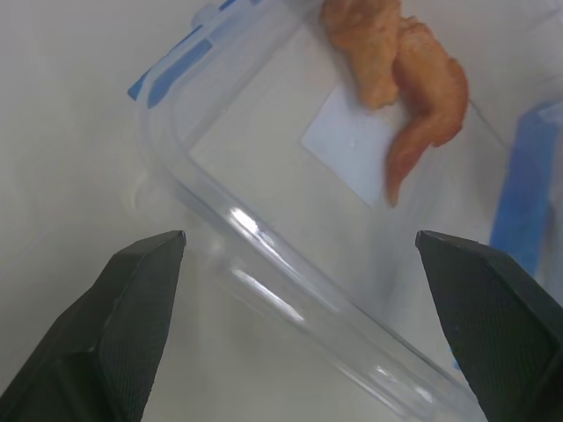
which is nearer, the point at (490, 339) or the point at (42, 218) Out of the point at (490, 339) and the point at (42, 218), closest to the camera is the point at (490, 339).
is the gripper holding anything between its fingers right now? No, the fingers are apart and not gripping anything.
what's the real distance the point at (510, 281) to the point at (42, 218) The distance from the point at (510, 281) to the point at (42, 218) is 11.6 centimeters.
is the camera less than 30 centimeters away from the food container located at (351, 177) yes
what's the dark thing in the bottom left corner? a gripper finger
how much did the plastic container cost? Can't tell, nothing in the photo shows its price.
